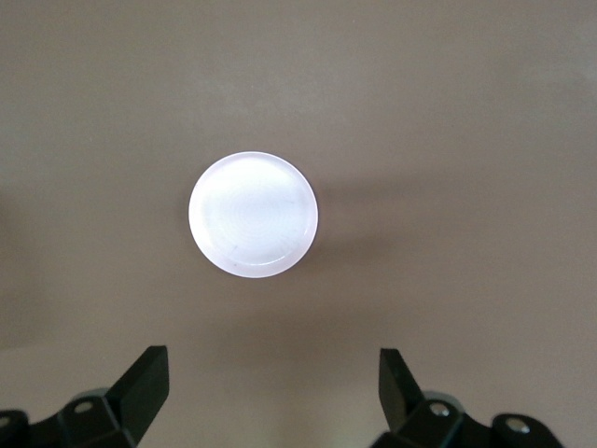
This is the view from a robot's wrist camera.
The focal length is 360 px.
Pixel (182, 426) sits 0.612 m from the camera.
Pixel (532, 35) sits 0.487 m from the camera.
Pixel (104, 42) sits 0.480 m from the camera.
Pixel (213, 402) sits 0.603 m from the camera.
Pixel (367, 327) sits 0.577 m from the camera.
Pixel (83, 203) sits 0.527 m from the camera.
